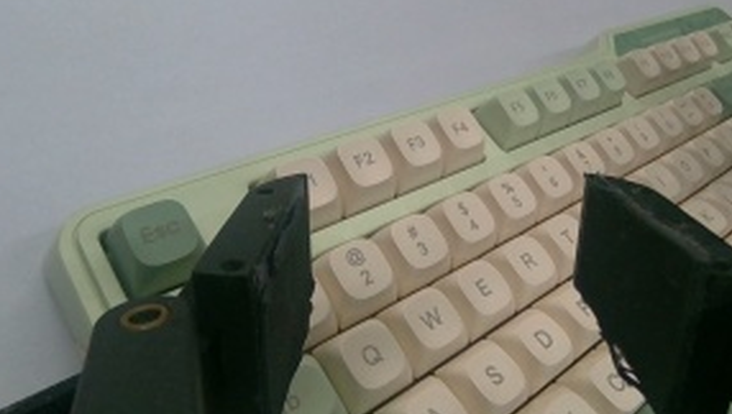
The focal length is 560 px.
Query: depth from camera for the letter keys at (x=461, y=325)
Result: The range from the camera to the letter keys at (x=461, y=325) is 13.6 cm.
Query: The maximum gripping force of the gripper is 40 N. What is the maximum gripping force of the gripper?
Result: The maximum gripping force of the gripper is 40 N.
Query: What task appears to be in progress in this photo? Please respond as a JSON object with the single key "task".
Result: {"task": "positioning a gripper over a keyboard"}
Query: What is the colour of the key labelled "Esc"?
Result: The key labelled "Esc" is green.
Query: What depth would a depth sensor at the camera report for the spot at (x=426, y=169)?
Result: In camera coordinates, the spot at (x=426, y=169) has a depth of 16.1 cm.
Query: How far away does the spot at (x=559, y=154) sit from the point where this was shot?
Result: The spot at (x=559, y=154) is at a depth of 18.3 cm.
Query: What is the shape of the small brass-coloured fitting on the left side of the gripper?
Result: A round ring
